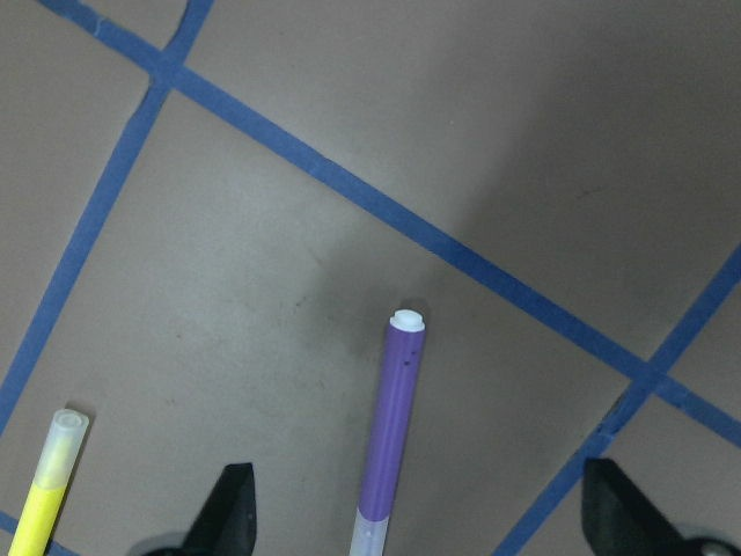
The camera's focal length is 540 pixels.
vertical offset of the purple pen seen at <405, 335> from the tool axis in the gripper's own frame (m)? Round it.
0.03 up
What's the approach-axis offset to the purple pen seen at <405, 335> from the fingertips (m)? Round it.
0.07
